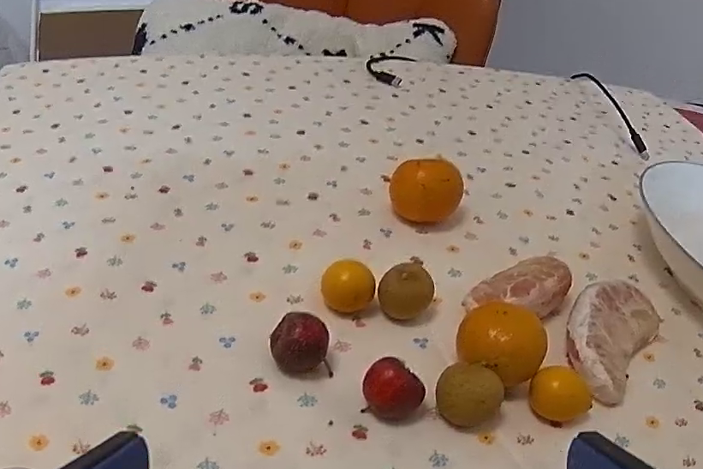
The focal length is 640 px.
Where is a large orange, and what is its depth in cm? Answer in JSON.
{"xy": [427, 187], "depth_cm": 35.3}
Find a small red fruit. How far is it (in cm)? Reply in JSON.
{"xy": [394, 388], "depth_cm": 24.6}
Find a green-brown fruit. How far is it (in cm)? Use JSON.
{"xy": [470, 393], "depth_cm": 24.9}
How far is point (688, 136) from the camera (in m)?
0.61
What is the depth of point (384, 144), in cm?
45.5
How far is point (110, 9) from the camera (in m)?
1.46
